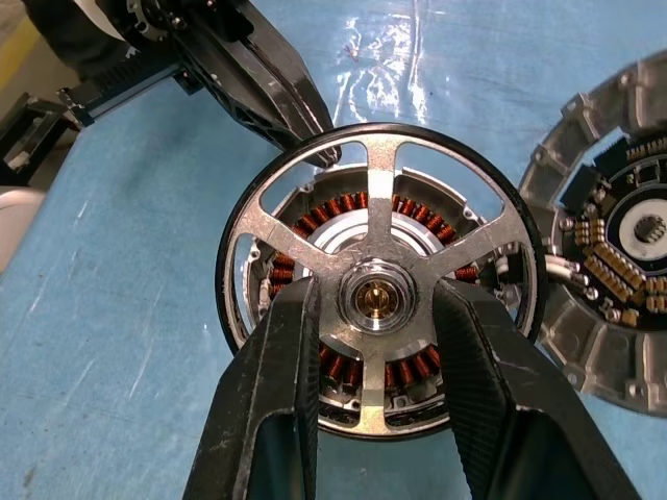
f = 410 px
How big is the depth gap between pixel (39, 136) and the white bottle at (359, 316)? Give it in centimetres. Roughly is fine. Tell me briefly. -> I can't spot any white bottle.
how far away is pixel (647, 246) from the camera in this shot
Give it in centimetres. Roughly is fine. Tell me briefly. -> The distance between the lens and pixel (647, 246) is 11 cm.
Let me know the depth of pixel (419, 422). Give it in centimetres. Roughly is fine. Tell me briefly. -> Pixel (419, 422) sits 11 cm from the camera.
